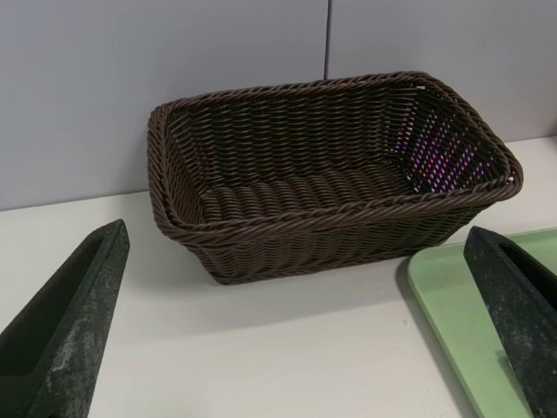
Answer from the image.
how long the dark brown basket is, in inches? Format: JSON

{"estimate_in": 11.8}

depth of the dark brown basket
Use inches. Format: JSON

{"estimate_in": 20.3}

